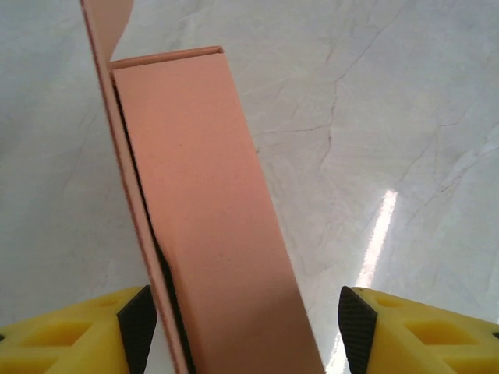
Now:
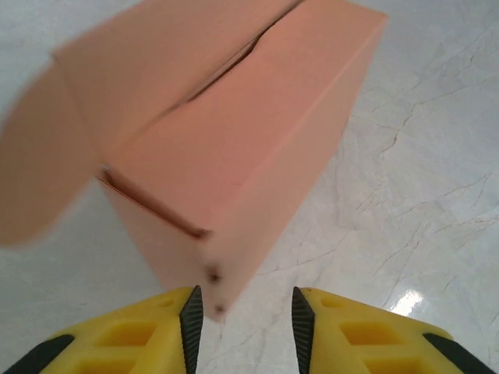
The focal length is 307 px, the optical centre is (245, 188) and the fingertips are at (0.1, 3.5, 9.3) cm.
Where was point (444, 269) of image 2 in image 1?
[425, 262]
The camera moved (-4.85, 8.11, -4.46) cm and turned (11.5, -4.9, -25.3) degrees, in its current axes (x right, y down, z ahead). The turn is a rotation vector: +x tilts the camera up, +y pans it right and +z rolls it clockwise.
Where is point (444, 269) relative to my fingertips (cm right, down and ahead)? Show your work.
Match in image 1: (425, 262)
Lens distortion: small
Corrected for the turn = (425, 262) rotated by (-11.5, 4.9, 25.3) degrees = (410, 426)
Shift in y = 426 - 269 = 157 px
Pixels from centre = 426 - 188 = 238 px
Depth = (focal length * move down - pixels from centre * move ahead) / shift = (307 * 8.11 - 238 * (-4.46)) / 157 = (2489.77 - (-1061.48)) / 157 = 3551.25 / 157 = 22.6 cm
Right of the camera ≈ 14.8 cm
Down from the camera ≈ 6.1 cm
Offset = (right, down, depth) - fingertips = (14.8, 6.1, 22.6) - (0.1, 3.5, 9.3) = (14.7, 2.6, 13.3) cm
Would the fingertips close on that exact spot? no
